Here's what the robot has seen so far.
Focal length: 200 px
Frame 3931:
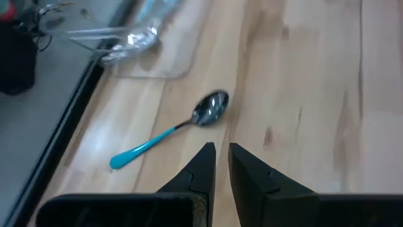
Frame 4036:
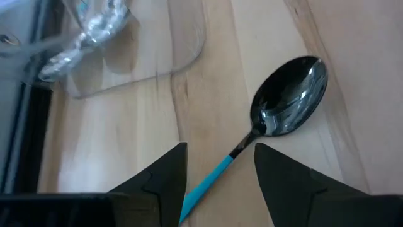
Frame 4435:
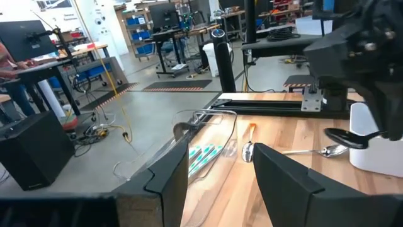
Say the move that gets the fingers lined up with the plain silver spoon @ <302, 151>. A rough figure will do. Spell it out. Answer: twenty-one centimetres to the right; eighteen centimetres down
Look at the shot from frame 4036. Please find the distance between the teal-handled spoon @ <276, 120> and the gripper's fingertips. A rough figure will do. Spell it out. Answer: four centimetres
